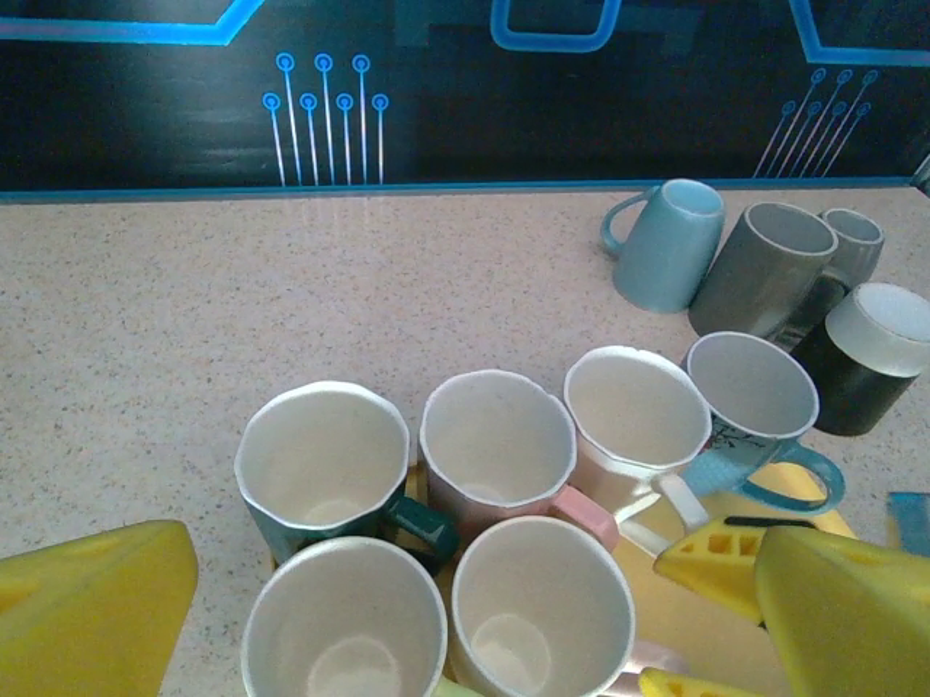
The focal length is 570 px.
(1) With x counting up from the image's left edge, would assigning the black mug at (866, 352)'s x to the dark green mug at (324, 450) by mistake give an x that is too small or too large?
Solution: Too large.
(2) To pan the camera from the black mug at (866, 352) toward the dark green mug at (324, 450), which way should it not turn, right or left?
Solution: Right.
